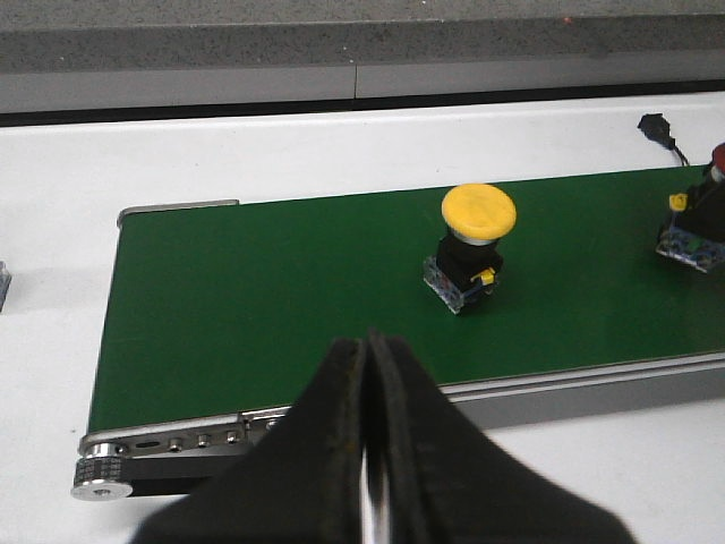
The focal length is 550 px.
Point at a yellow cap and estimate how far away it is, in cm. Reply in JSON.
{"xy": [477, 210], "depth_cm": 27.9}
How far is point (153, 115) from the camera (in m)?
0.545
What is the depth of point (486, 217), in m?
0.276
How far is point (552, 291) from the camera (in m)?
0.342
